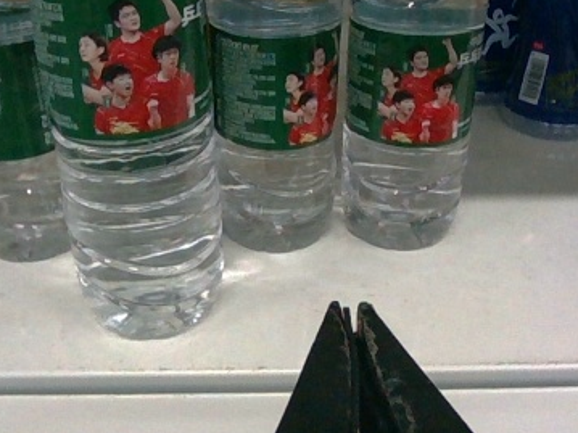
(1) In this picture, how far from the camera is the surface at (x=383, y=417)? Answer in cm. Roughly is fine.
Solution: It's roughly 8cm from the lens.
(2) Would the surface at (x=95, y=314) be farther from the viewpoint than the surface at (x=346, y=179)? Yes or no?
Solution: No.
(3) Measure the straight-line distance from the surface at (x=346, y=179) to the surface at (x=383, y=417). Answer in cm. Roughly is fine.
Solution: The distance is about 26cm.
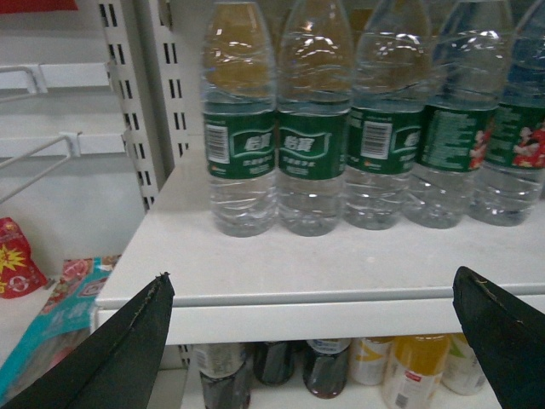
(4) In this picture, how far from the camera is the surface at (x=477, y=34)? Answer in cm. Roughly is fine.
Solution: It's roughly 26cm from the lens.
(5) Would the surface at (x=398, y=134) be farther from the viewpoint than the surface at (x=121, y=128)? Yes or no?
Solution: No.
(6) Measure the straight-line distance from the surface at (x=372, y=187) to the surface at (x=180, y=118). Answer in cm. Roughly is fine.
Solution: The distance is about 35cm.
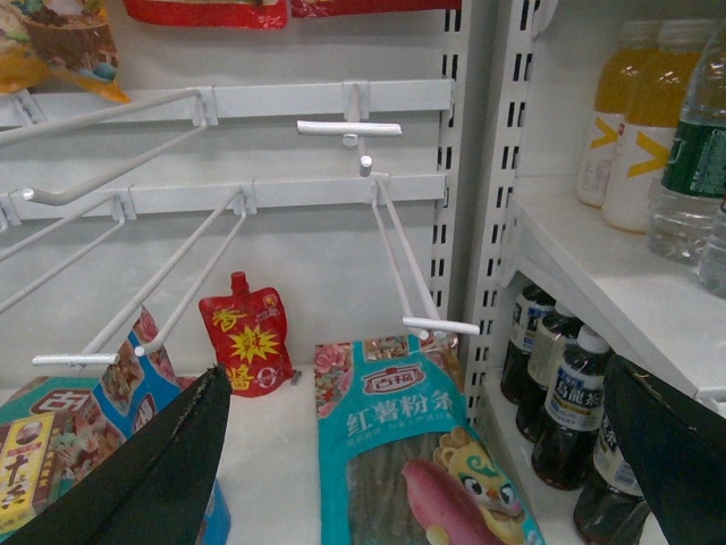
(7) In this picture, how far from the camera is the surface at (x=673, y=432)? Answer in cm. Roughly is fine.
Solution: It's roughly 8cm from the lens.
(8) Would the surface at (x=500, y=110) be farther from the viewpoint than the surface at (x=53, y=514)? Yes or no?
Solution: Yes.
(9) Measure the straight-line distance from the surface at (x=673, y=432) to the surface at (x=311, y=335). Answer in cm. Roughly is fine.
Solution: The distance is about 56cm.
